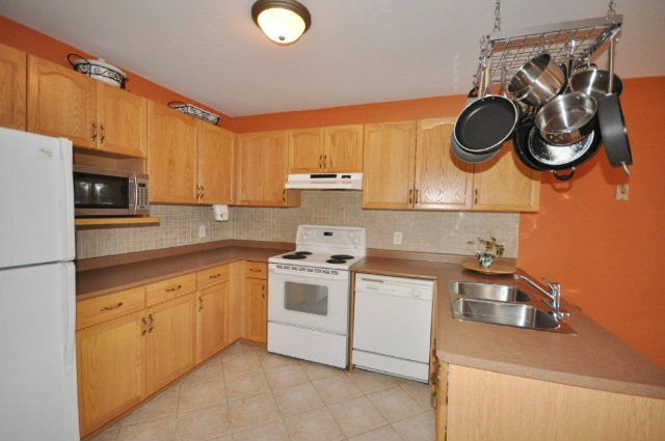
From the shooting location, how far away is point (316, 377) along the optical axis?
2371mm

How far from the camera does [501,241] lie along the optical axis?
8.37ft

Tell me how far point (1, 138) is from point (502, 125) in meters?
2.10

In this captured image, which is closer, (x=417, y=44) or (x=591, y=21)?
(x=591, y=21)

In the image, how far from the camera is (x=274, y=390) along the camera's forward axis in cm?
218

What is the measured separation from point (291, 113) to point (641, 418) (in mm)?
3202

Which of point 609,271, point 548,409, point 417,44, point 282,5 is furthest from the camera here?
point 609,271

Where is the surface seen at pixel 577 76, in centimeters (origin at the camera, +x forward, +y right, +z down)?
(126, 109, -64)

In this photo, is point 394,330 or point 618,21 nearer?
point 618,21

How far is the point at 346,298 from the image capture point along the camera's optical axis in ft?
7.84

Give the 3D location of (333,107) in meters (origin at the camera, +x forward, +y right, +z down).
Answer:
(2.96, 0.01, -1.18)

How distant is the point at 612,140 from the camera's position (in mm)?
1086

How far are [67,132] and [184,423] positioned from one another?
1928 mm

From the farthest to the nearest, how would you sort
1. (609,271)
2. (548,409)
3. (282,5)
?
(609,271) → (282,5) → (548,409)

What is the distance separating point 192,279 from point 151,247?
62 centimetres

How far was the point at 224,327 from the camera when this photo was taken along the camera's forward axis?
2.64 meters

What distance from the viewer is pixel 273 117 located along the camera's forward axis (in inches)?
126

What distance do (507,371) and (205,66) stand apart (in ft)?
8.56

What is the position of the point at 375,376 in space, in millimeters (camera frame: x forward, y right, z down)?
(2404, 365, 1320)

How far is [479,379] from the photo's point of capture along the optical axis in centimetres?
102

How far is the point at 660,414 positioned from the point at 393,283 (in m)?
1.51

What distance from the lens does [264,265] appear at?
2.72 m

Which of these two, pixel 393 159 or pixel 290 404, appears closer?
pixel 290 404
